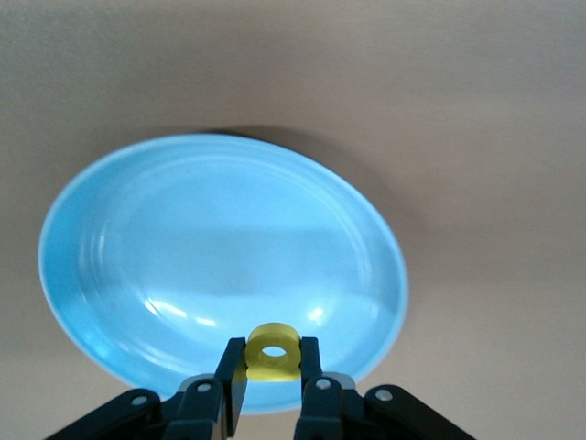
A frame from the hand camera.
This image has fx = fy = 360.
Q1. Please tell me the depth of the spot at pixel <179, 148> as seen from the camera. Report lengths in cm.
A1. approx. 16.0 cm

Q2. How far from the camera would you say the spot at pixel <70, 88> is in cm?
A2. approx. 16.1 cm

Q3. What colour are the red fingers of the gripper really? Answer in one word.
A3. Black

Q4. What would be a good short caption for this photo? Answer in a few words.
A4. Gripper holding a yellow object over a blue plate

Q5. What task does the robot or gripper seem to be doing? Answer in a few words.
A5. Placing or picking up a small item

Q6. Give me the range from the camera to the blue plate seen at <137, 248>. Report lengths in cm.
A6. approx. 20.1 cm

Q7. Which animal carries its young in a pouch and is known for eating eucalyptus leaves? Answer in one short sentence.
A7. The koala carries its young in a pouch and eats eucalyptus leaves.

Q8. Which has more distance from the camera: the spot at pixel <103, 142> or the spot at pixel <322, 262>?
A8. the spot at pixel <322, 262>

